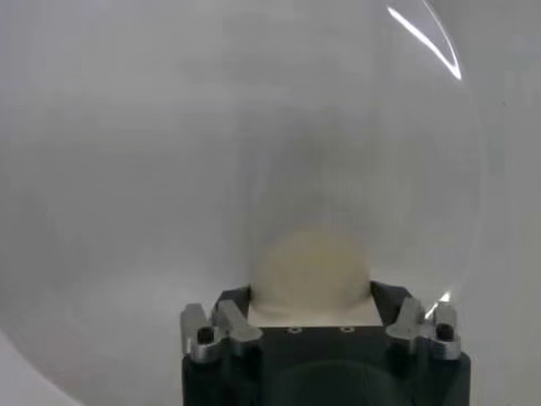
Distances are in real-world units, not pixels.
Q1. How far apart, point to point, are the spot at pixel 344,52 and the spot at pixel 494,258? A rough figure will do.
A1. 19 centimeters

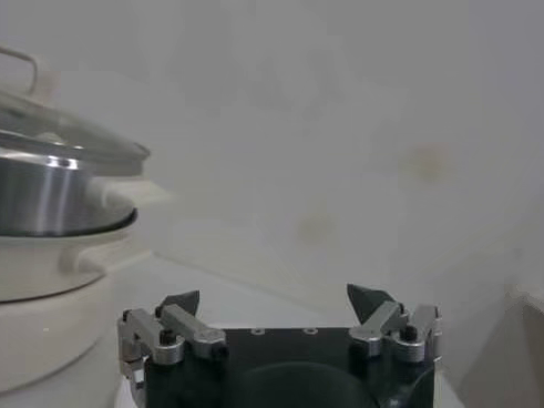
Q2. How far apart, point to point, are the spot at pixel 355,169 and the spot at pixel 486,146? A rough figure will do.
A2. 22 centimeters

